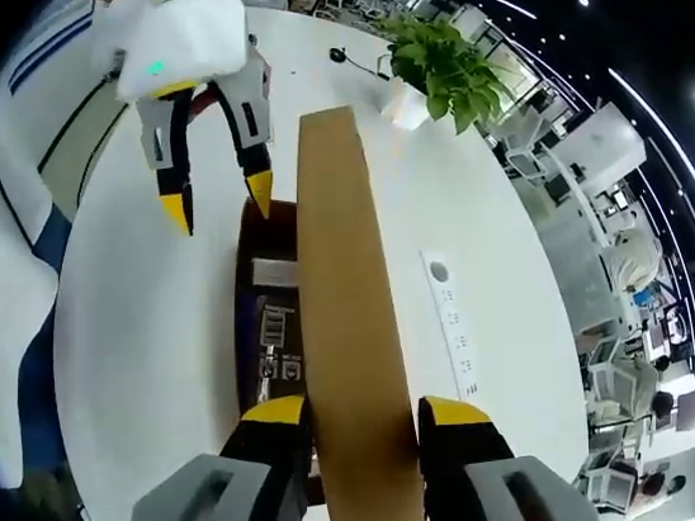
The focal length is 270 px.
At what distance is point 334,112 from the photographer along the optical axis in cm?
17.3

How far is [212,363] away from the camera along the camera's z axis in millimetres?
251

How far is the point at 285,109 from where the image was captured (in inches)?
19.28

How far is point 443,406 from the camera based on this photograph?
0.09 metres

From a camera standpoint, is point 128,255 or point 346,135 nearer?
point 346,135

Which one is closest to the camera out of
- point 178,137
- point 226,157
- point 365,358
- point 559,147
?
point 365,358

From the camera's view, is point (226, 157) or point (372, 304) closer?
point (372, 304)

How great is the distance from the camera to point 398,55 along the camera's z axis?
0.44 m

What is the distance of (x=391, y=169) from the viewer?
528 millimetres

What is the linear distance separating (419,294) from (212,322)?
298 millimetres

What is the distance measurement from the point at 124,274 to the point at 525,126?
2757 millimetres

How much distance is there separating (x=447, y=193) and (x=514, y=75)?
5072mm

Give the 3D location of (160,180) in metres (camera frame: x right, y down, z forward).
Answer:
(-0.142, -0.064, 0.162)

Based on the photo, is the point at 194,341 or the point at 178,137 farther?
the point at 194,341

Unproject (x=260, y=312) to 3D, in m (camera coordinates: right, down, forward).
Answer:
(-0.080, 0.047, 0.235)

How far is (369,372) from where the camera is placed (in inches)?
3.95

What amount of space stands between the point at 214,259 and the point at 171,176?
0.16 metres

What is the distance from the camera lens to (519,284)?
55.7cm

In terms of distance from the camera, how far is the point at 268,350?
0.22 metres

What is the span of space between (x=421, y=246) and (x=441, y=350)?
7.14 inches

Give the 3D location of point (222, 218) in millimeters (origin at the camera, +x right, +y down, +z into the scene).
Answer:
(-169, -59, 334)

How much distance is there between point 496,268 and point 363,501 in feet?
1.87

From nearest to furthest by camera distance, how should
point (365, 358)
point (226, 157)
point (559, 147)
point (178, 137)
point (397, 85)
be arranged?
point (365, 358) < point (178, 137) < point (226, 157) < point (397, 85) < point (559, 147)
